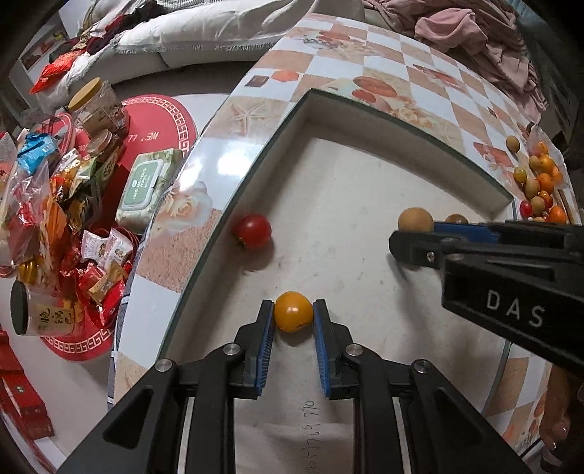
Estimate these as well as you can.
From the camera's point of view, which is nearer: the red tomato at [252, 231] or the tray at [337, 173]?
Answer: red tomato
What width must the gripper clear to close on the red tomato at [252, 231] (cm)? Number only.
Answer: 2.1
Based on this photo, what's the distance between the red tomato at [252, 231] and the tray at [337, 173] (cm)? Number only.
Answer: 8.0
